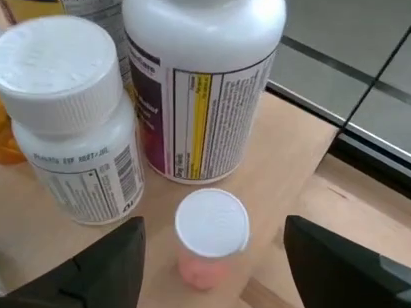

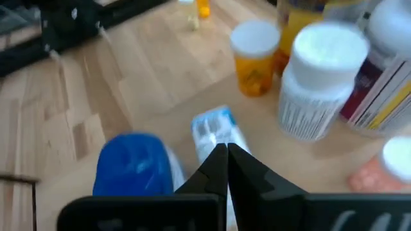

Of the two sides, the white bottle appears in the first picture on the left.
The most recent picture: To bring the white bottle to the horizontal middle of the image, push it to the left.
